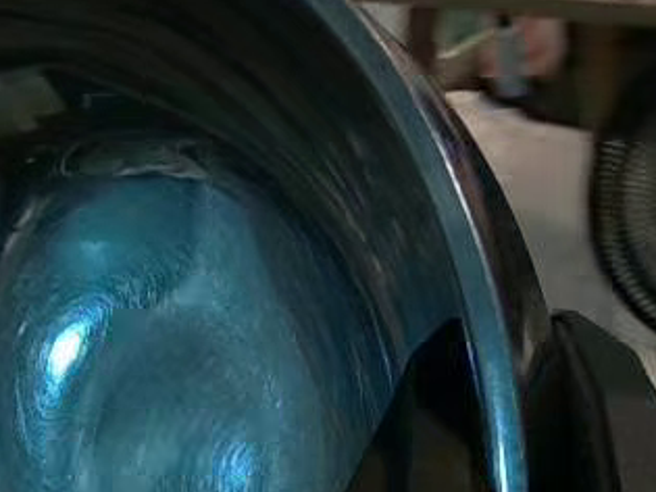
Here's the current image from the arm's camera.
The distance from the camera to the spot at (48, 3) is 133 millimetres.
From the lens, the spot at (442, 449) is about 74 millimetres away.
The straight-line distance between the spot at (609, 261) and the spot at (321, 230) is 827 millimetres.
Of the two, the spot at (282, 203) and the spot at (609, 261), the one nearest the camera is the spot at (282, 203).
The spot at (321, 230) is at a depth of 126 millimetres.
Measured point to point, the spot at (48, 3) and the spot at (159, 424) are 69 millimetres apart.
